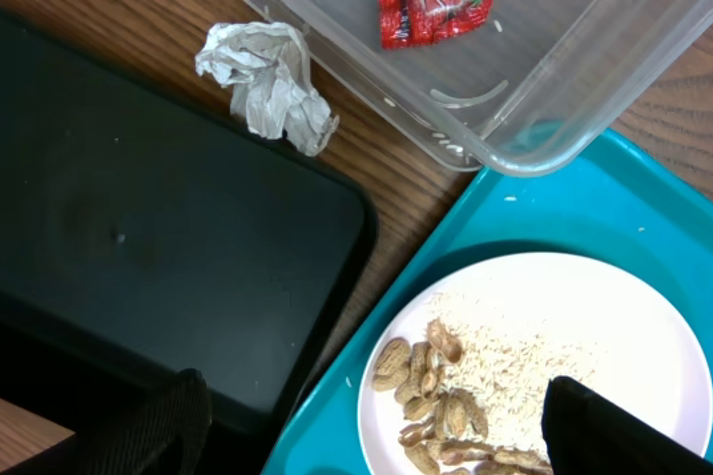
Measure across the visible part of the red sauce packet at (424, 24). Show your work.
Physical size ≈ 4.7 cm
Edge pixels: (381, 24), (482, 24)
Size in pixels = 482 - 381 = 101 px
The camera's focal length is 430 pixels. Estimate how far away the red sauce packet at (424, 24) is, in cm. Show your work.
Depth = focal length · physical size / size in pixels = 430 · 4.7 / 101 = 20.0 cm
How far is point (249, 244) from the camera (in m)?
0.243
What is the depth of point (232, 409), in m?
0.263
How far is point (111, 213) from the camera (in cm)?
24.4
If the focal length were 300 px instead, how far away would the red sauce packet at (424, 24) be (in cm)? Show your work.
Depth = focal length · physical size / size in pixels = 300 · 4.7 / 101 = 14.0 cm
